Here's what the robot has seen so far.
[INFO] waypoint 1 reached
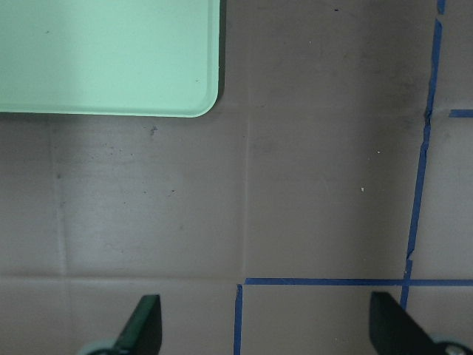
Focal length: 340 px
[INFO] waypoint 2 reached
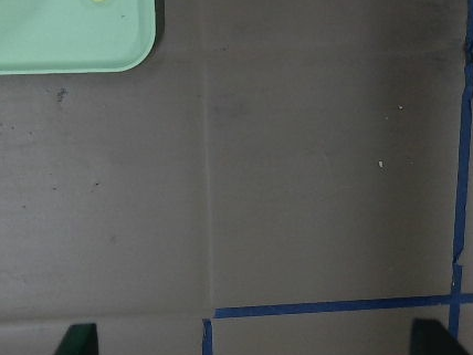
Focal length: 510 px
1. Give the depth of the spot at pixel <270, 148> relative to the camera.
447 mm
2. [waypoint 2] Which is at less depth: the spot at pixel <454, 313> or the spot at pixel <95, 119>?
the spot at pixel <95, 119>
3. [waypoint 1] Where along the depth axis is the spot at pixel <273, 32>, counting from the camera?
414 mm
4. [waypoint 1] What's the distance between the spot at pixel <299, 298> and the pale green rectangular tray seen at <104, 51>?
411 mm
